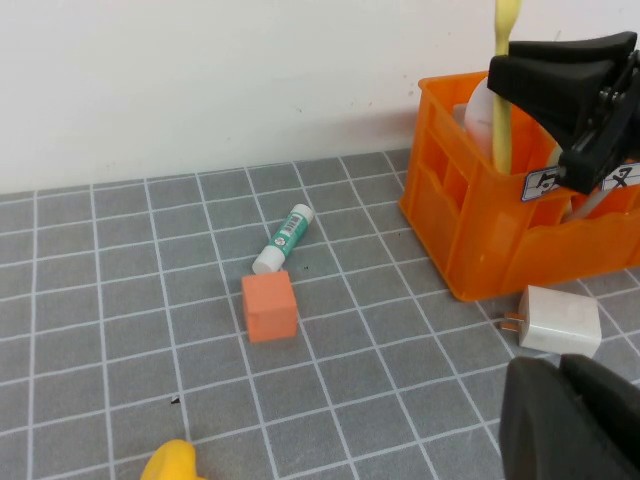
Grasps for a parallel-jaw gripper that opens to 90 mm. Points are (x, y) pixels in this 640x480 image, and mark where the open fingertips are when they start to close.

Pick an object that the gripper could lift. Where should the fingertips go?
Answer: [[231, 320], [305, 310]]

